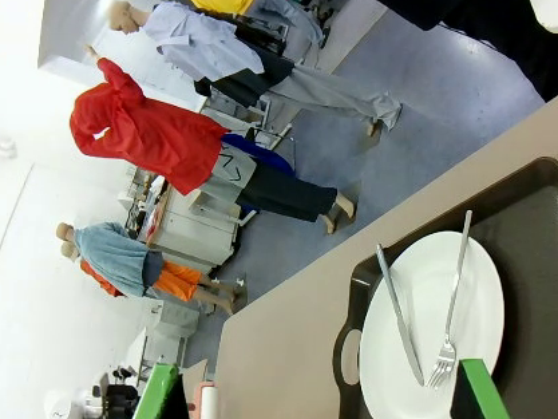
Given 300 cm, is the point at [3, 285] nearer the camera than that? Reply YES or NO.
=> NO
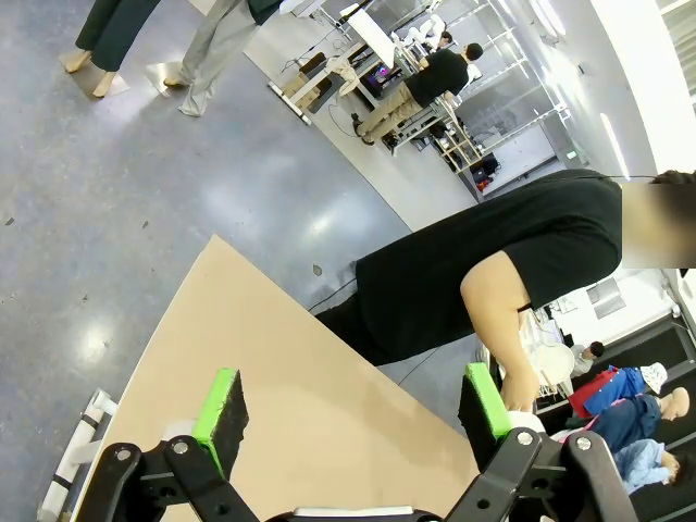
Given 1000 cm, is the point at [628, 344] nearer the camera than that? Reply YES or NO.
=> YES
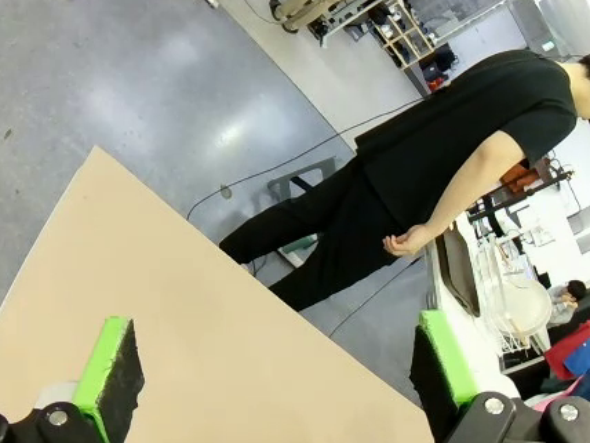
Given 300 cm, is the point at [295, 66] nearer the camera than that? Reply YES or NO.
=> NO
